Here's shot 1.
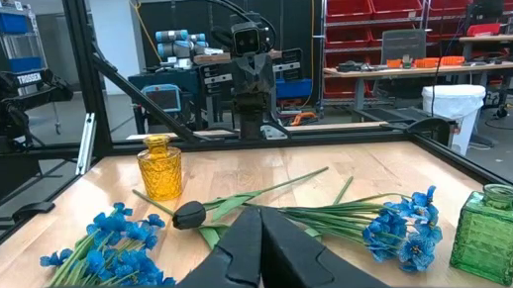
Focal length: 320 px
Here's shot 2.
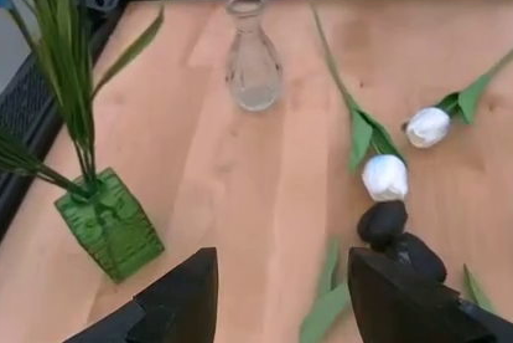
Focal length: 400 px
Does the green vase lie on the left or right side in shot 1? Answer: right
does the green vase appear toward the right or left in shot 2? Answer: left
